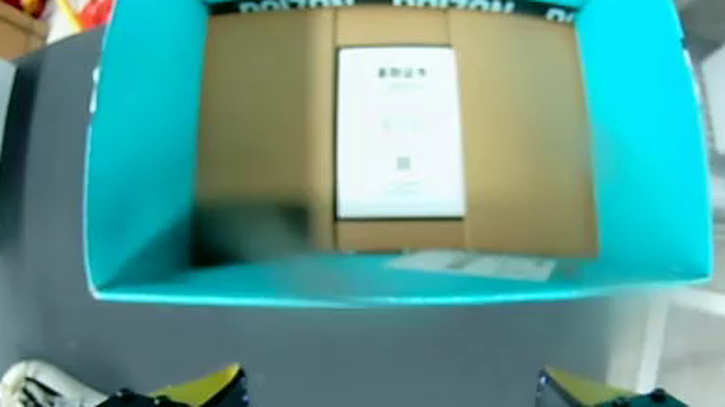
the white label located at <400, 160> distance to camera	34.6 centimeters
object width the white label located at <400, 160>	11.1 centimeters
